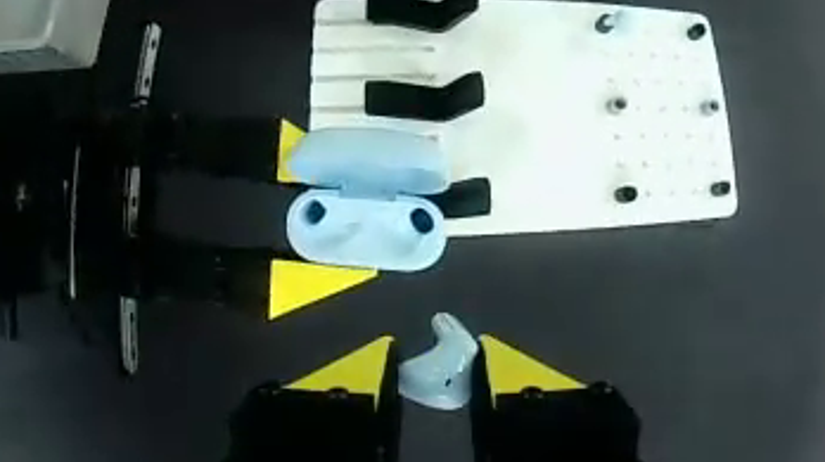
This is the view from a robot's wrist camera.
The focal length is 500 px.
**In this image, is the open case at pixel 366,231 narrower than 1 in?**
No

